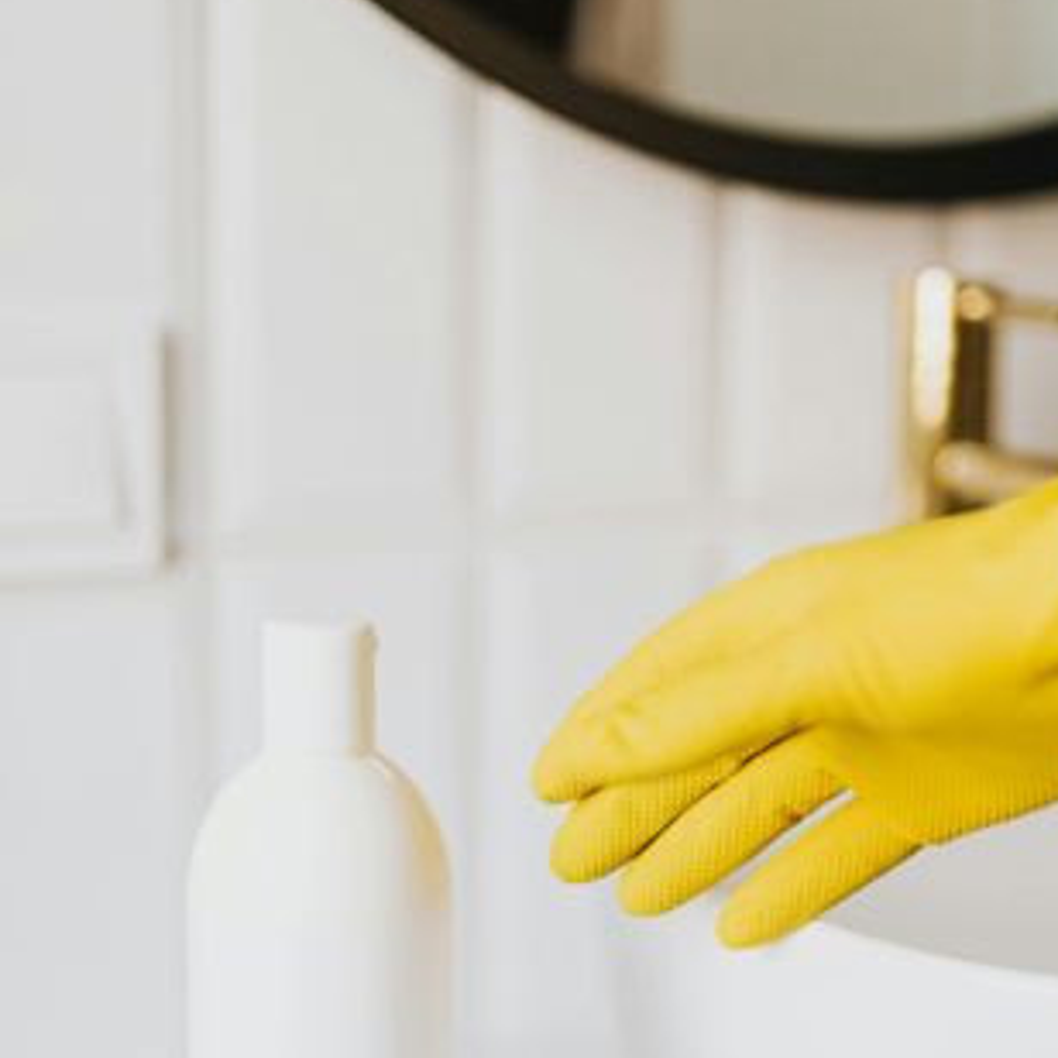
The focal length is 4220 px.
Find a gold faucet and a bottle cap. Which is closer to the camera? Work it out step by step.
Gold faucet: pixel (963, 393), depth: about 143.5 cm
Bottle cap: pixel (317, 685), depth: about 104.6 cm
Compare the depths: 104.6 < 143.5
Closer to the camera: bottle cap
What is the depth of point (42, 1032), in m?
1.374
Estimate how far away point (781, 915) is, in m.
1.114
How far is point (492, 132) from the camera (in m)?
1.381
